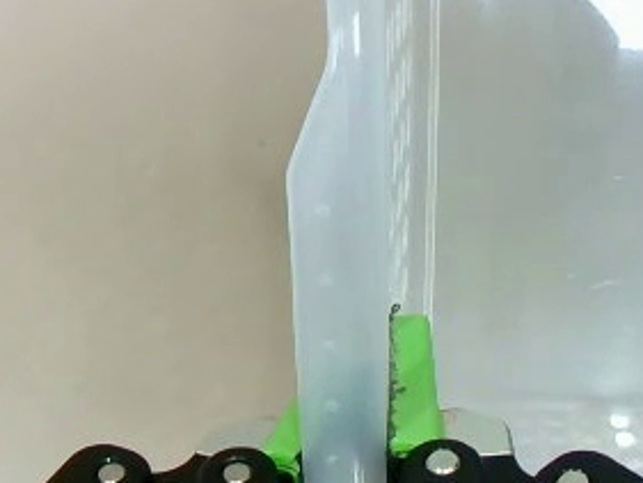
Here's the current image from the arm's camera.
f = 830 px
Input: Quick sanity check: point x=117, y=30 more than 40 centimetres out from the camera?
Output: No
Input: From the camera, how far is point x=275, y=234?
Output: Around 23.8 centimetres.
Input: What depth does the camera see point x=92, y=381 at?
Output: That's 27.8 centimetres.
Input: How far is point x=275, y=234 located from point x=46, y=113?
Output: Somewhere around 7.9 centimetres.
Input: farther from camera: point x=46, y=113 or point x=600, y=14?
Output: Point x=46, y=113 is deeper.
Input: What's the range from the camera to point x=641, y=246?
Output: Maybe 21.7 centimetres.
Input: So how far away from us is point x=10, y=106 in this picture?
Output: Maybe 24.3 centimetres.
